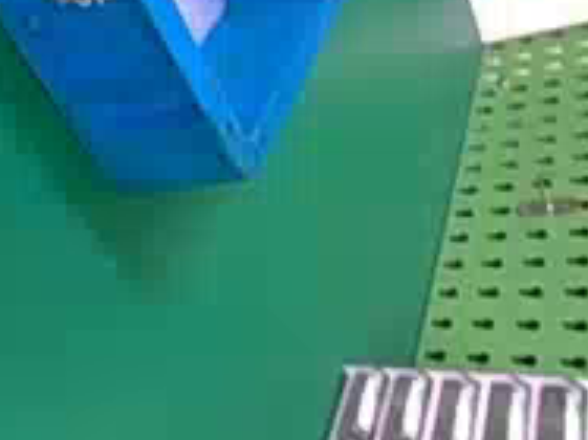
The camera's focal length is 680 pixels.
- Which sits in front relative to the camera, the bin @ (143, 99) or the spot at (306, 259)? Reply in plain English.
- Closer: the bin @ (143, 99)
- Which sits in front relative to the camera, the spot at (99, 152) or the spot at (570, 67)? Reply in plain English.
- Closer: the spot at (99, 152)
- Which sits in front relative to the camera, the spot at (55, 249) or the spot at (488, 249)? Reply in plain English.
- Closer: the spot at (55, 249)
- Which sits in front relative to the camera, the spot at (331, 322) or the spot at (212, 259)? Reply in plain English.
- Closer: the spot at (212, 259)
- Estimate the true distance between the spot at (212, 259) and the spot at (331, 322). Reply in plain English.
- approx 208 millimetres
- How far would I have to move to get from the bin @ (143, 99) to the spot at (570, 67) in a straight line? Reply in plain English.
- Approximately 1004 millimetres.
